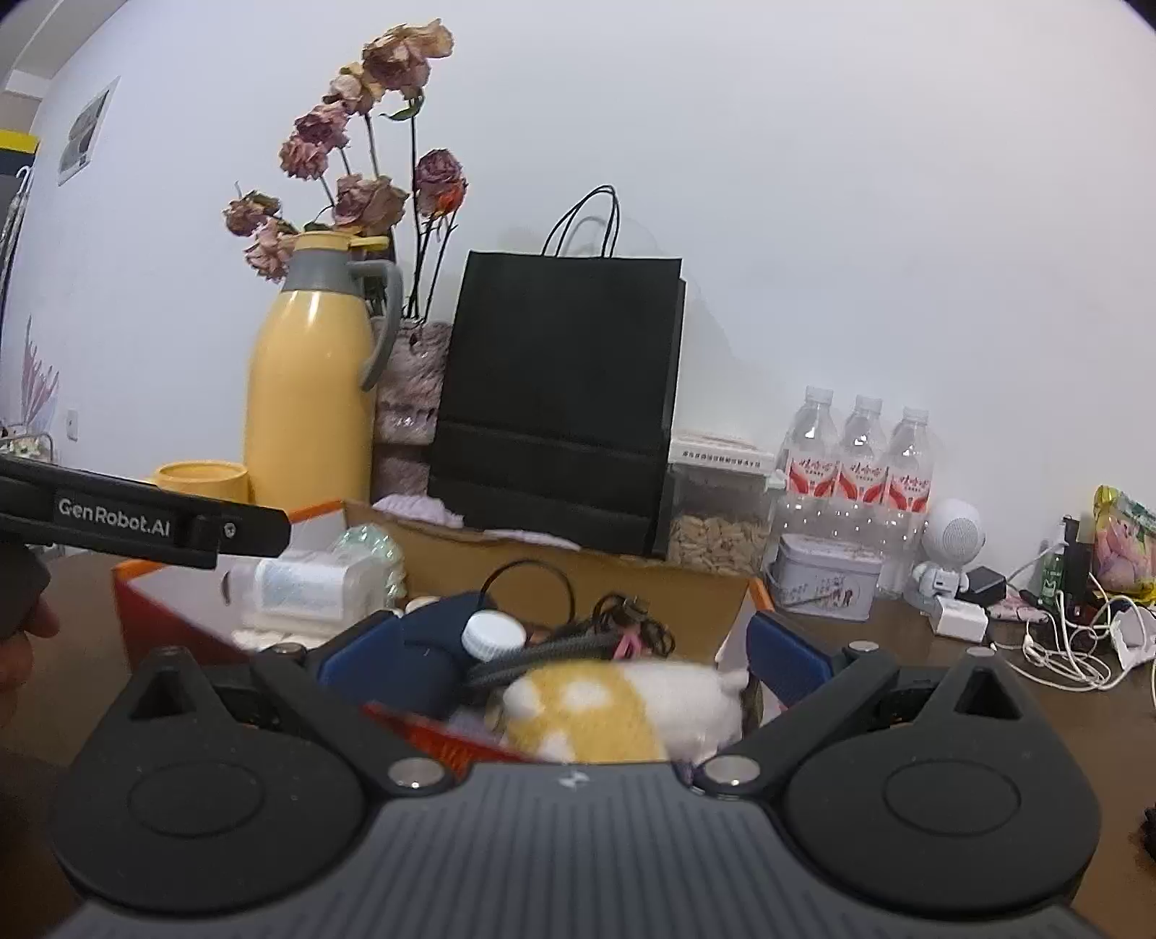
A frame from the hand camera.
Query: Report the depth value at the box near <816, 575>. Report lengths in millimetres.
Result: I'd say 473 millimetres.
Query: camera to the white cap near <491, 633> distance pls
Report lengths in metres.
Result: About 0.242 metres.
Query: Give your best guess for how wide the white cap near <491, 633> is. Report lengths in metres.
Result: Close to 0.029 metres.
